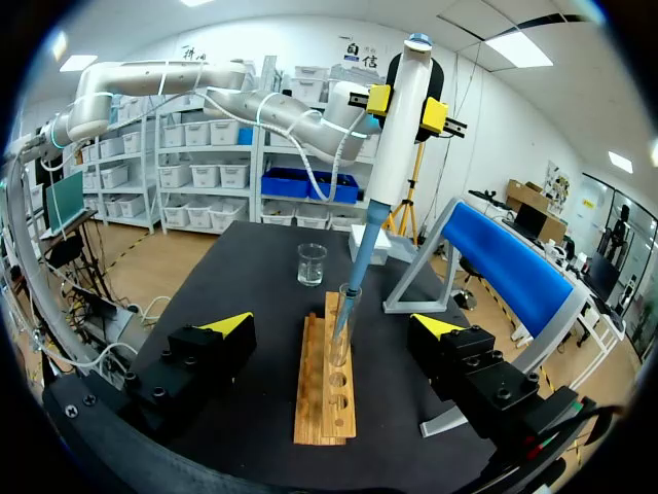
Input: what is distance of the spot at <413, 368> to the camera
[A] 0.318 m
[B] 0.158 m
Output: A
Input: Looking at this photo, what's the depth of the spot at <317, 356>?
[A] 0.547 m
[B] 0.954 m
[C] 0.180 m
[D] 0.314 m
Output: D
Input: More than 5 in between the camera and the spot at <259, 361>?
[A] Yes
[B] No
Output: A
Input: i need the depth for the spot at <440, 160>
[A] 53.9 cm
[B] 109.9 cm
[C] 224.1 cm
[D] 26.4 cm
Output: C
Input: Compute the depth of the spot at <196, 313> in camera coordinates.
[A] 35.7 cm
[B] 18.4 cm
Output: A
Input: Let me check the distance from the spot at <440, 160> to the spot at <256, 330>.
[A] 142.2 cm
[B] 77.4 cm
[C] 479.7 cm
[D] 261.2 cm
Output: D
